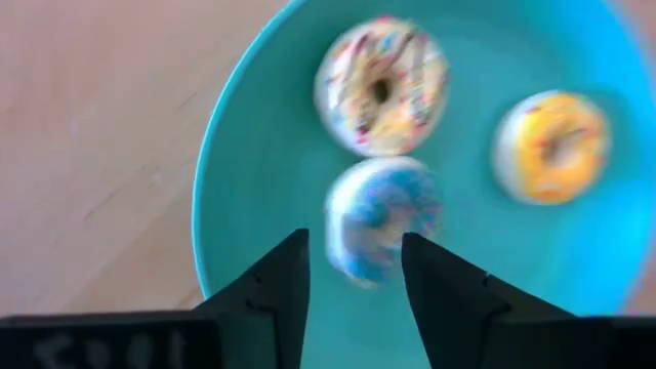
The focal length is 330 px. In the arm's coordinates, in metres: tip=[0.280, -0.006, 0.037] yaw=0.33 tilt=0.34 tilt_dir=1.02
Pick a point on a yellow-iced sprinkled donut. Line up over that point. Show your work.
Yellow-iced sprinkled donut: pixel (551, 145)
Going straight down, the gripper lands at: (353, 237)
Offset right in the picture ≈ 0.088 m
Offset up in the picture ≈ 0.032 m
Picture right, in the arm's axes = (cos(yaw), sin(yaw)) = (cos(0.33), sin(0.33)) = (0.946, 0.324)
Picture up, in the arm's axes = (-sin(yaw), cos(yaw)) = (-0.324, 0.946)
Move = offset right × picture right + offset up × picture up = 0.088 × (0.946, 0.324) + 0.032 × (-0.324, 0.946) = (0.073, 0.059) m
New position = tip + move = (0.280, -0.006) + (0.073, 0.059) = (0.353, 0.053) m
Distance to move = √(0.073² + 0.059²) = 0.094 m
Lined up to begin with (within 0.02 m)? 0.094 ≥ 0.02, so no
